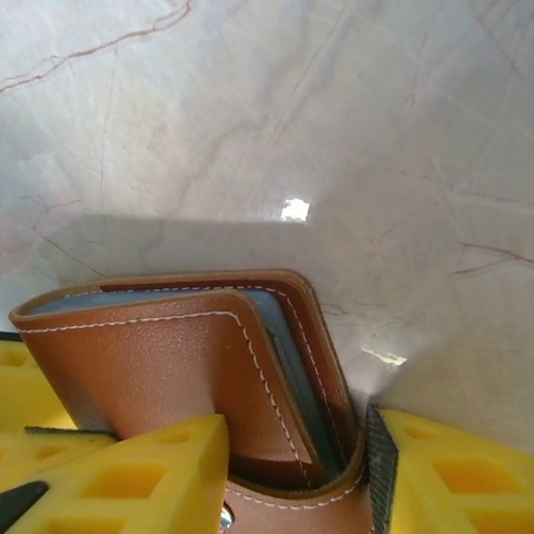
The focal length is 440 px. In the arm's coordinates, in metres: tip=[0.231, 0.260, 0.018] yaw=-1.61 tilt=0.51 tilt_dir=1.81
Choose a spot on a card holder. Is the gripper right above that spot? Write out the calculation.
Card holder: pixel (196, 368)
Going straight down, the gripper lands at: (297, 433)
Offset right in the picture: about -0.018 m
Offset up in the picture: about 0.018 m
Picture right, in the arm's axes = (cos(yaw), sin(yaw)) = (cos(-1.61), sin(-1.61)) = (-0.039, -0.999)
Picture up, in the arm's axes = (-sin(yaw), cos(yaw)) = (0.999, -0.039)
Move = offset right * picture right + offset up * picture up = -0.018 * (-0.039, -0.999) + 0.018 * (0.999, -0.039) = (0.019, 0.017) m
Target = tip + move = (0.231, 0.260) + (0.019, 0.017) = (0.250, 0.277) m
Distance to move = sqrt(0.019^2 + 0.017^2) = 0.025 m
Lined up (within 0.02 m)? 0.025 >= 0.02, so no
